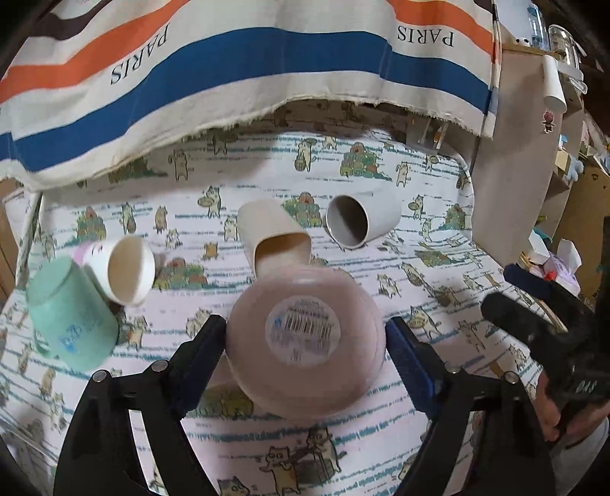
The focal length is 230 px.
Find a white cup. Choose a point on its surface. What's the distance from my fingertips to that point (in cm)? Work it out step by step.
Where the fingertips would meet: at (303, 316), depth ≈ 13.1 cm
White cup: at (358, 221), depth ≈ 38.3 cm
Ahead = object depth − fingertip depth = 38.3 − 13.1 = 25.2 cm
Right of the fingertips ≈ 9.3 cm
Down from the fingertips ≈ -9.1 cm
Straight-line distance = √(ahead² + right² + down²) = √(25.2² + 9.3² + (-9.1)²) = 28.4 cm
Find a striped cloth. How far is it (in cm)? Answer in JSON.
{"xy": [183, 78], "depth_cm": 16.5}
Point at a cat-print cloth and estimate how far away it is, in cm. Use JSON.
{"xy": [178, 197], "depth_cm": 32.4}
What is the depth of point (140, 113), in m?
0.179
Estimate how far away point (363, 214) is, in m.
0.391
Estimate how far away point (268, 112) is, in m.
0.232
